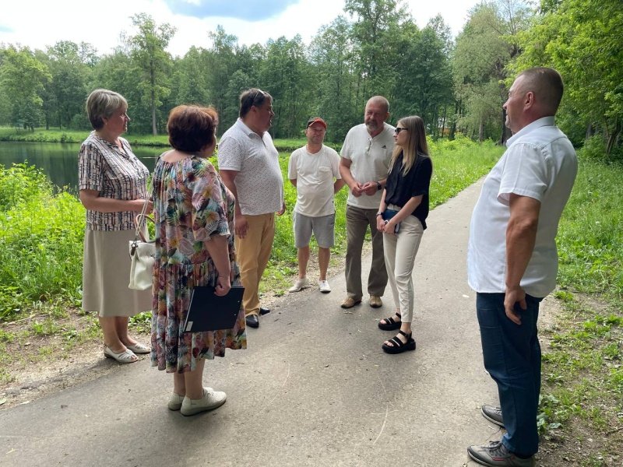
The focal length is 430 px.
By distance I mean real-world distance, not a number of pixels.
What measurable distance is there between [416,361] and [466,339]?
0.63 m

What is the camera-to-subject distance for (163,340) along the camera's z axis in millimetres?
2432

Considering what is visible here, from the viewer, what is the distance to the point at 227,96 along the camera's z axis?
173 feet

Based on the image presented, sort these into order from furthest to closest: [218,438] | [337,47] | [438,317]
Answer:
[337,47] → [438,317] → [218,438]

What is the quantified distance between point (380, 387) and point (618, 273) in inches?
144

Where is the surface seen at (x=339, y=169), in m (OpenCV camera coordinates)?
(0.29, -0.68, 4.52)

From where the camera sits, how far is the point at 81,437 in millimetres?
2383

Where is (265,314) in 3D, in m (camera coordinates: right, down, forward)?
(-0.44, 0.78, 4.16)

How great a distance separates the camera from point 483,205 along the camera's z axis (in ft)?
7.13

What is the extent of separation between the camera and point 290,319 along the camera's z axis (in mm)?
4004

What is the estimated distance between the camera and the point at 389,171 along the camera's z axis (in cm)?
367

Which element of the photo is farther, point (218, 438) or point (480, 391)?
point (480, 391)

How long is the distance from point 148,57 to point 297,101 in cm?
1830

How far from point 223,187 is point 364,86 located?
48.3 meters

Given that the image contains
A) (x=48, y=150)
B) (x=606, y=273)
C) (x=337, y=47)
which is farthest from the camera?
(x=337, y=47)

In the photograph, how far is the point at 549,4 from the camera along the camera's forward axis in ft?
52.1

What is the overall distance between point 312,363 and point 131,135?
4868 cm

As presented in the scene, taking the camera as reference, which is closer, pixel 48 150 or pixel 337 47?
pixel 48 150

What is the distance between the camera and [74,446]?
2316mm

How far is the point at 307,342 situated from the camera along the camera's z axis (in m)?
3.53

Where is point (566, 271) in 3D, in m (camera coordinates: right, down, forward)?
(3.05, 0.45, 5.12)

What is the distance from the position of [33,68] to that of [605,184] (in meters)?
58.8

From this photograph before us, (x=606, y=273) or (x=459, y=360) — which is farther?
(x=606, y=273)
